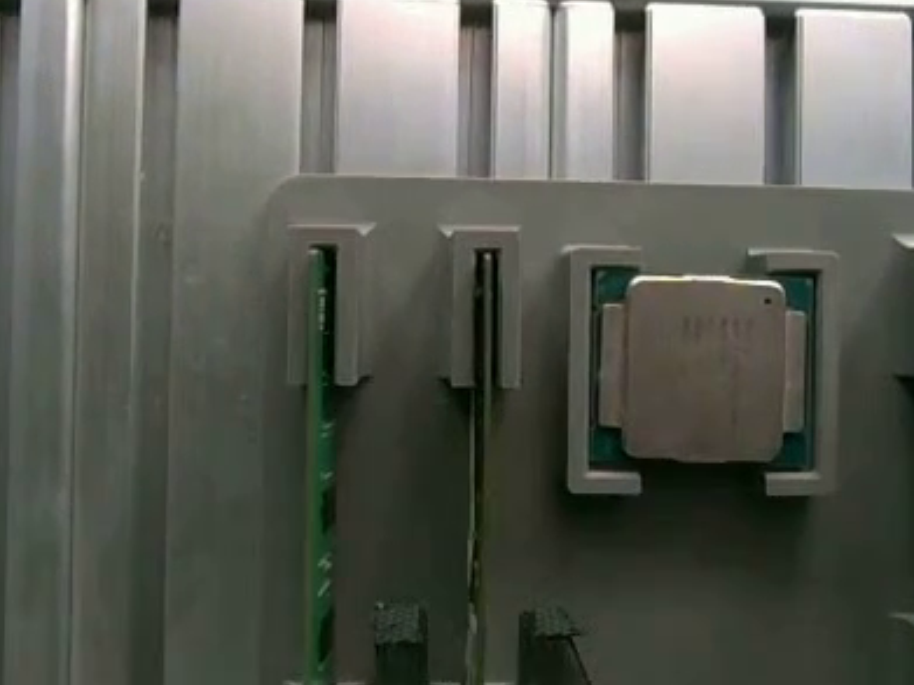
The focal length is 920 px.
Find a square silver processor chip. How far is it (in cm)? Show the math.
Location: (702, 337)
Edges: (703, 277), (703, 461)
Apparent size = 461 - 277 = 184 px
Physical size ≈ 4.3 cm
Distance = focal length × physical size / apparent size = 920 × 4.3 / 184 = 21.5 cm
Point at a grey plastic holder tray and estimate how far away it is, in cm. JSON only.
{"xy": [735, 604], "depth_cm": 22.8}
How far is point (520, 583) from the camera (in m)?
0.225
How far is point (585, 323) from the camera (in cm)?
21.6
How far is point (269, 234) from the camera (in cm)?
22.7
